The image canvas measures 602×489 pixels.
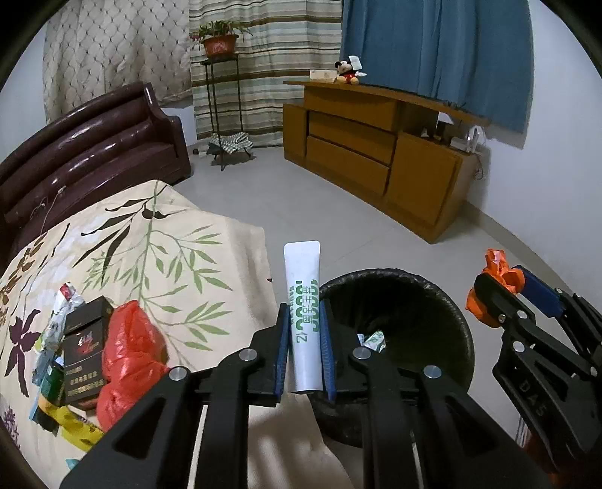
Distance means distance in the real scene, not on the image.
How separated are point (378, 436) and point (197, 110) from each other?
8.017 ft

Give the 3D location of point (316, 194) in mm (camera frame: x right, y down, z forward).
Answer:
(76, -368, 1427)

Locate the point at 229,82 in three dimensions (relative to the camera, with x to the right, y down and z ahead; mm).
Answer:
(-634, -1441, 1486)

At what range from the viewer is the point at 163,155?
137.4 centimetres

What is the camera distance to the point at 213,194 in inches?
57.52

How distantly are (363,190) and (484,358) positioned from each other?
1116mm

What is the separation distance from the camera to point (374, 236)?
114.0 cm

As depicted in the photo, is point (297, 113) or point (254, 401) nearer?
point (254, 401)

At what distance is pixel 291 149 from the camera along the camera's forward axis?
1703mm

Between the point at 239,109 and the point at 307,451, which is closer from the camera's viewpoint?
the point at 307,451

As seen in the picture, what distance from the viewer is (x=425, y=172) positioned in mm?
927

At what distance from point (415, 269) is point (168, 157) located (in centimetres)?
178.7

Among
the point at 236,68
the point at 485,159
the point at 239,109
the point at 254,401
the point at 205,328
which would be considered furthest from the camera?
the point at 239,109

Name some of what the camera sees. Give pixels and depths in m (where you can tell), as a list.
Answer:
- dark brown sofa [86, 150]
- wooden cabinet [376, 158]: 1.130 m
- dark box [80, 361]
- plant stand [214, 103]: 1.592 m
- floral-covered table [169, 263]: 0.193 m
- red bag [128, 354]: 0.094 m

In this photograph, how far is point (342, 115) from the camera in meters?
1.110

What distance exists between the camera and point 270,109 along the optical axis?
70.43 inches

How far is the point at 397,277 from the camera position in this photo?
0.323m

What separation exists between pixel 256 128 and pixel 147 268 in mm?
2067
